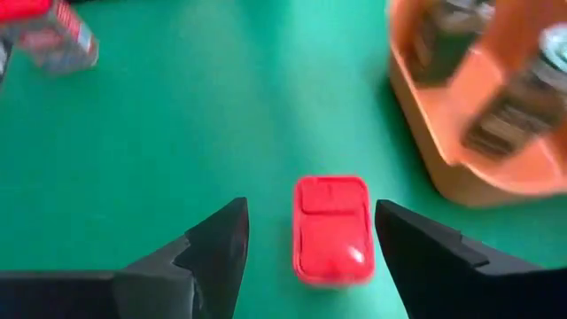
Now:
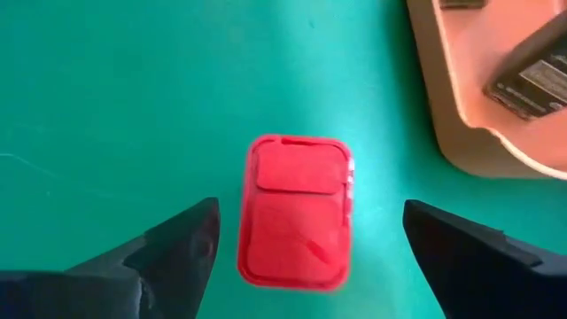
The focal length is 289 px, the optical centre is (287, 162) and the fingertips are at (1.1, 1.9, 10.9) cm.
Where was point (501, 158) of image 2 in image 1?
[477, 183]
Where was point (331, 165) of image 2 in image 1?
[355, 191]
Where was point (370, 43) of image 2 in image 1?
[370, 119]
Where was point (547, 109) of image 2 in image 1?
[509, 152]
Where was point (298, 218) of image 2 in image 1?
[333, 230]
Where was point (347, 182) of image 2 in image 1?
[368, 202]
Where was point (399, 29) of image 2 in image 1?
[391, 109]
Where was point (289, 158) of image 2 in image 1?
[323, 190]
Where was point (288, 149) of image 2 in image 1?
[322, 184]
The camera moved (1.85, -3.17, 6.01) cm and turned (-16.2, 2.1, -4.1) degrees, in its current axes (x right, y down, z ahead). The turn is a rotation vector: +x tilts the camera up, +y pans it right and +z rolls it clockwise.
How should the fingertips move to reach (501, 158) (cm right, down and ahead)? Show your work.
Match in image 1: (477, 183)
Lens distortion: small
With the camera's turn undone = (477, 183) rotated by (16.2, -2.1, 4.1) degrees = (465, 114)
Parallax in y = 114 - 158 = -44 px
Pixels from centre = 114 - 162 = -48 px
Depth = (focal length · move down - pixels from centre · move ahead) / parallax = (289 · (-3.17) - (-48) · 6.01) / (-44) = (-916.13 - (-288.48)) / (-44) = -627.65 / (-44) = 14.3 cm
Right of the camera = (x - centre x) · depth / focal length = (501 - 287) · 14.3 / 289 = 10.6 cm
Down from the camera = (y - centre y) · depth / focal length = (158 - 162) · 14.3 / 289 = -0.2 cm
Offset = (right, down, depth) - fingertips = (10.6, -0.2, 14.3) - (1.1, 1.9, 10.9) = (9.5, -2.1, 3.4) cm
Between the fingers? no
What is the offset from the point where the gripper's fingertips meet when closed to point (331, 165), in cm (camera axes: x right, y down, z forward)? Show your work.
Match in image 1: (355, 191)
Lens distortion: small
With the camera's turn undone = (355, 191) rotated by (16.2, -2.1, 4.1) degrees = (345, 113)
Parallax in y = 113 - 165 = -52 px
Pixels from centre = 113 - 162 = -49 px
Depth = (focal length · move down - pixels from centre · move ahead) / parallax = (289 · (-3.17) - (-49) · 6.01) / (-52) = (-916.13 - (-294.49)) / (-52) = -621.64 / (-52) = 12.0 cm
Right of the camera = (x - centre x) · depth / focal length = (331 - 287) · 12.0 / 289 = 1.8 cm
Down from the camera = (y - centre y) · depth / focal length = (165 - 162) · 12.0 / 289 = 0.1 cm
Offset = (right, down, depth) - fingertips = (1.8, 0.1, 12.0) - (1.1, 1.9, 10.9) = (0.7, -1.8, 1.1) cm
Between the fingers? no
